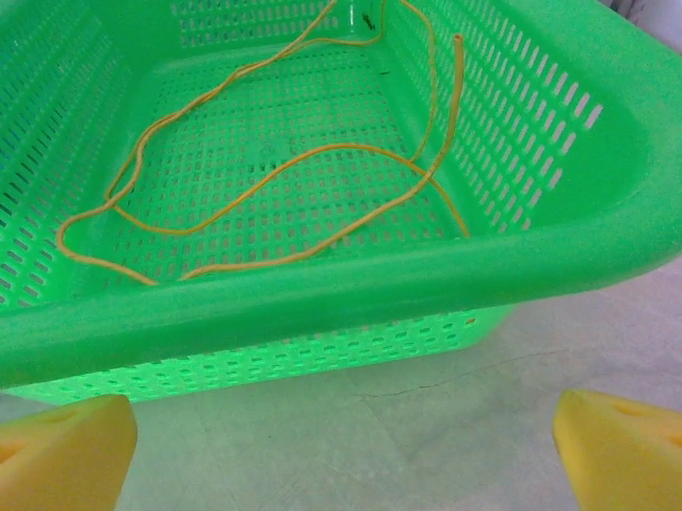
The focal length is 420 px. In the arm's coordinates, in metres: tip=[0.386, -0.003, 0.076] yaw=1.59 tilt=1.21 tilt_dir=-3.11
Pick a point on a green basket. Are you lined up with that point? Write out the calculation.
Green basket: at (352, 277)
Going straight down, the gripper lands at: (353, 492)
Error right in the picture ≈ 0.003 m
Error up in the picture ≈ 0.014 m
Picture right, in the arm's axes = (cos(yaw), sin(yaw)) = (cos(1.59), sin(1.59)) = (-0.019, 1.000)
Picture up, in the arm's axes = (-sin(yaw), cos(yaw)) = (-1.000, -0.019)
Move = error right * picture right + error up * picture up = 0.003 * (-0.019, 1.000) + 0.014 * (-1.000, -0.019) = (-0.014, 0.003) m
Goal = tip + move = (0.386, -0.003) + (-0.014, 0.003) = (0.372, 0.000) m
Length of the move = sqrt((-0.014)^2 + 0.003^2) = 0.014 m
Lined up (within 0.02 m)? 0.014 < 0.02, so yes
